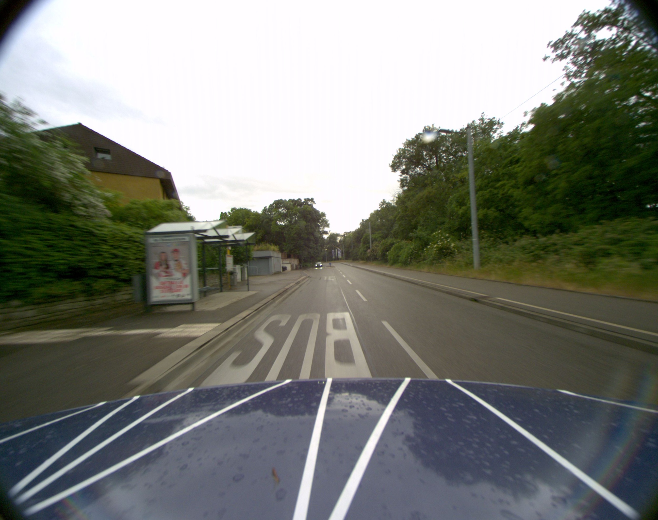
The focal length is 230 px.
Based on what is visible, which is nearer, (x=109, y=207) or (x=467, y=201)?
(x=109, y=207)

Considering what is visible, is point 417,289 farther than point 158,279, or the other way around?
point 417,289

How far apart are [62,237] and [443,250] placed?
19.7 meters

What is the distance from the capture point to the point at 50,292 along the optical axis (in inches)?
232

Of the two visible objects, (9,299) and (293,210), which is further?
(293,210)

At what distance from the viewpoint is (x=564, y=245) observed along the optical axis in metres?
10.1

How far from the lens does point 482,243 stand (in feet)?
54.3

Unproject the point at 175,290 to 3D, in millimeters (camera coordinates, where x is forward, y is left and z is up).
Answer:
(6710, 4504, -820)

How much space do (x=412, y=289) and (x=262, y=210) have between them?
52470 millimetres

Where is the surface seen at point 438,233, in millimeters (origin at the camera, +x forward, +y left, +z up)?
(22196, -10383, 2736)

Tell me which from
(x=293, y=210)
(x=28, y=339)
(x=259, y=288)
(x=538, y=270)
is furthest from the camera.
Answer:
(x=293, y=210)

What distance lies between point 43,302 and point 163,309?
2562 millimetres

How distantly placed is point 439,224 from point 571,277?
1697 cm

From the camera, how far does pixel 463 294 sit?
8.96 m

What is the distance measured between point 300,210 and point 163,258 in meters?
49.6

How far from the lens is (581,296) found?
7.07 meters

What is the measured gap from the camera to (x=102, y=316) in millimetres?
7309

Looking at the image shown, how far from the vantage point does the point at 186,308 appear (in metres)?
6.77

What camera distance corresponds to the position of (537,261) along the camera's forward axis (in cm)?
1077

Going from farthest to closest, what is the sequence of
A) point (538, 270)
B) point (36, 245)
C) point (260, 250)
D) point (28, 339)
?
point (260, 250), point (538, 270), point (36, 245), point (28, 339)

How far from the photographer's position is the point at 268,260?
2971cm

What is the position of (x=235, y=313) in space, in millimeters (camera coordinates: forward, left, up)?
(6857, 2797, -1510)

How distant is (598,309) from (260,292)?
11.8 m
